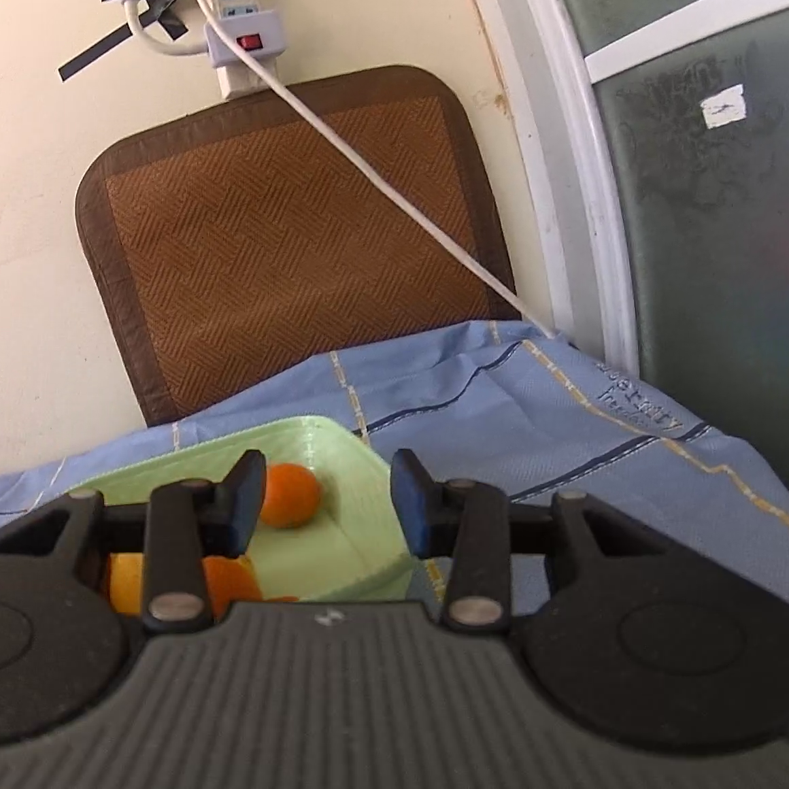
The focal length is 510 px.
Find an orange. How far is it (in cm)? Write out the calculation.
Location: (294, 492)
Edge pixels: (287, 528), (297, 464)
Apparent size = √((297 - 287)² + (528 - 464)²) = 65 px
True size ≈ 3.5 cm
Depth = focal length · true size / apparent size = 510 · 3.5 / 65 = 27.5 cm
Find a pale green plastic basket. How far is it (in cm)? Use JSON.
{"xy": [350, 554], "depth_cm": 23.3}
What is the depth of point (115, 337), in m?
0.461
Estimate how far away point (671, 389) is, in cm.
35.7
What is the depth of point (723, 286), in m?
0.269
